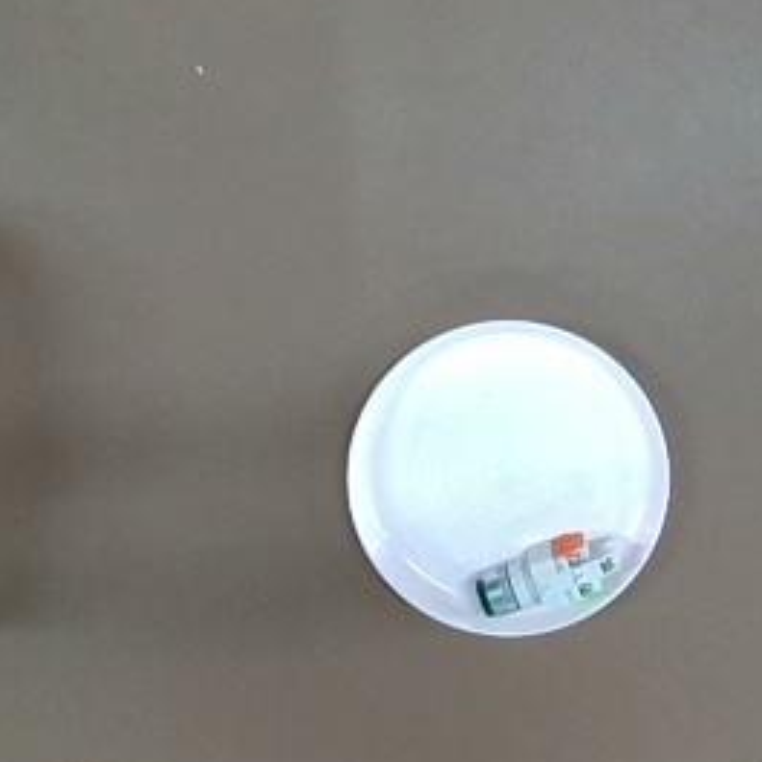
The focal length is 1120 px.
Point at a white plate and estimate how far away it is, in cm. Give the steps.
Location: (509, 434)
Edges: (365, 407), (652, 550)
Span in pixels = sqrt((652 - 365)^2 + (550 - 407)^2) = 321 px
Physical span: about 18.5 cm
Depth = focal length * physical span / span in pixels = 1120 * 18.5 / 321 = 64.5 cm
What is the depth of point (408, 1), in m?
0.62
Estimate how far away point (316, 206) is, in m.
0.64
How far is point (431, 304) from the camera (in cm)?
64.6
